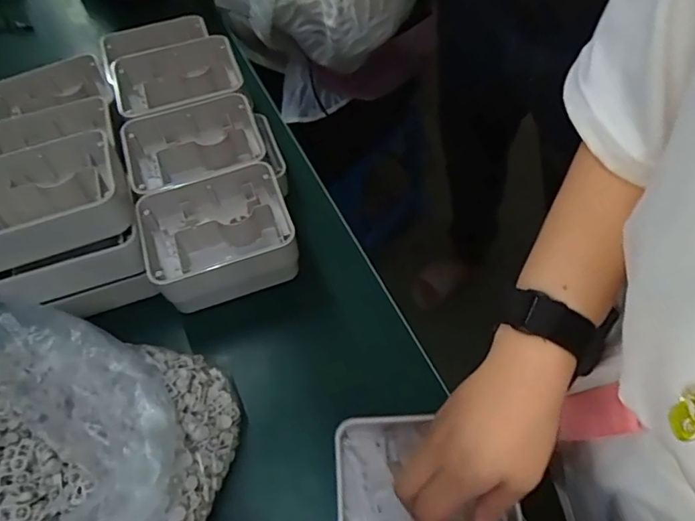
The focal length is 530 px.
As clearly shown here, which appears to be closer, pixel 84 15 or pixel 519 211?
pixel 84 15

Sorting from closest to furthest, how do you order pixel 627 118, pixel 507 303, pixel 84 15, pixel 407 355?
pixel 627 118
pixel 407 355
pixel 84 15
pixel 507 303

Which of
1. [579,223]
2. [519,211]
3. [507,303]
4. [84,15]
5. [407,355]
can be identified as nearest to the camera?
[579,223]

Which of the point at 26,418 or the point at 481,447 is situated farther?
the point at 26,418

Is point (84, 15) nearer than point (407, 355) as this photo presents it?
No

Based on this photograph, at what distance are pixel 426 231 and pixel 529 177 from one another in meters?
0.30

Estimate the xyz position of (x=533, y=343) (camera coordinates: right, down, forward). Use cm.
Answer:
(10.6, 4.8, 30.1)

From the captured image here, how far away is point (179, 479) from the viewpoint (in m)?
0.38

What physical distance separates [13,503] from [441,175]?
100.6cm

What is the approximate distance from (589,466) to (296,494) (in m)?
0.24

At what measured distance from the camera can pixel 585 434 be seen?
0.36m

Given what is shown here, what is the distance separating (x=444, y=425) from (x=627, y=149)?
7.51 inches

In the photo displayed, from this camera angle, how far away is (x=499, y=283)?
4.248 feet

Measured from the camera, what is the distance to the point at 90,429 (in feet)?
1.25

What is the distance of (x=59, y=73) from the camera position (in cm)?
61.5

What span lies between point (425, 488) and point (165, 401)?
199 millimetres

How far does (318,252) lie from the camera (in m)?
0.57

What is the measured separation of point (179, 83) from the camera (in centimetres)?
54.4

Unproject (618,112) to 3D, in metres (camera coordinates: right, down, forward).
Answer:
(0.149, -0.082, 0.291)

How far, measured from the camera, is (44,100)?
59.9 cm

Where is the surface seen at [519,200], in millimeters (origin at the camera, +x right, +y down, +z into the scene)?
(363, -126, 1111)

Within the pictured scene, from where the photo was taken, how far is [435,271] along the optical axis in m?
1.31

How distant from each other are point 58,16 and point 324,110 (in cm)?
38.9
